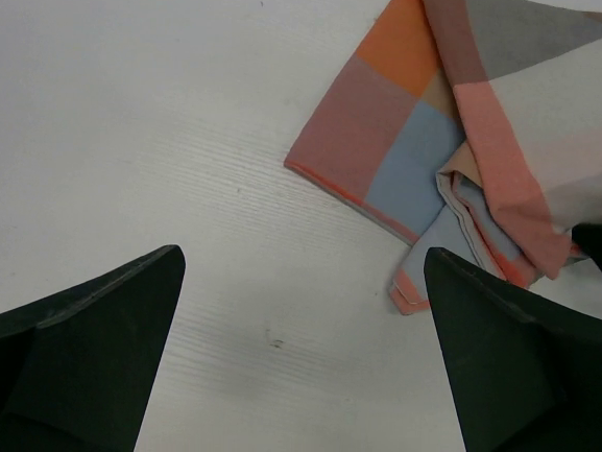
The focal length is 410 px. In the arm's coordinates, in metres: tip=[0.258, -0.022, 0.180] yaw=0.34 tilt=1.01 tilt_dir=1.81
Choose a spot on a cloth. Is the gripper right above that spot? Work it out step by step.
Cloth: at (482, 104)
Spot straight below the gripper: (277, 256)
Offset right in the image: about 0.162 m
Offset up in the image: about 0.122 m
Image right, in the arm's axes = (cos(yaw), sin(yaw)) = (cos(0.34), sin(0.34)) = (0.943, 0.333)
Image up, in the arm's axes = (-sin(yaw), cos(yaw)) = (-0.333, 0.943)
Move = offset right * image right + offset up * image up = 0.162 * (0.943, 0.333) + 0.122 * (-0.333, 0.943) = (0.112, 0.169) m
Target = tip + move = (0.258, -0.022) + (0.112, 0.169) = (0.370, 0.147) m
Distance to move = sqrt(0.112^2 + 0.169^2) = 0.203 m
Lined up (within 0.02 m)? 0.203 >= 0.02, so no
